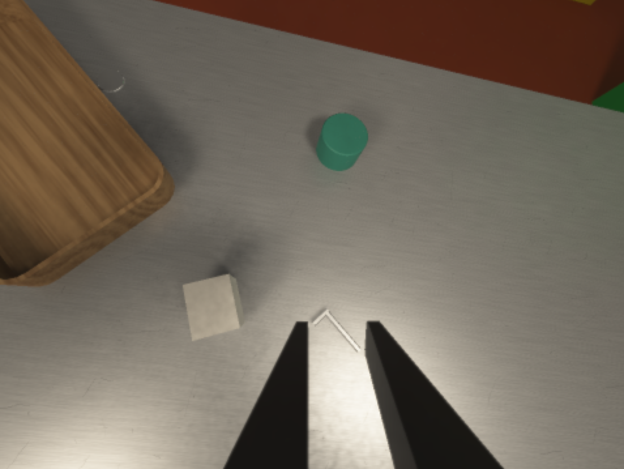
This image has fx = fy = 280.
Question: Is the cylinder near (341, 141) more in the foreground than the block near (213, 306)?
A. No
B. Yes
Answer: A

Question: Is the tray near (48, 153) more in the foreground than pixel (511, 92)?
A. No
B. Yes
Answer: B

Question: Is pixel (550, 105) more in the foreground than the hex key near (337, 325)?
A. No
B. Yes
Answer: A

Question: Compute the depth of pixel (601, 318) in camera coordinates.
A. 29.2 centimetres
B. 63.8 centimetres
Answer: A

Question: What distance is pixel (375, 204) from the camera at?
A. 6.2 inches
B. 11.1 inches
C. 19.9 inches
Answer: B

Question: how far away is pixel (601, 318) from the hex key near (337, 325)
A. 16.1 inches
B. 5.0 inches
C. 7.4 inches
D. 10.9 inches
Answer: D

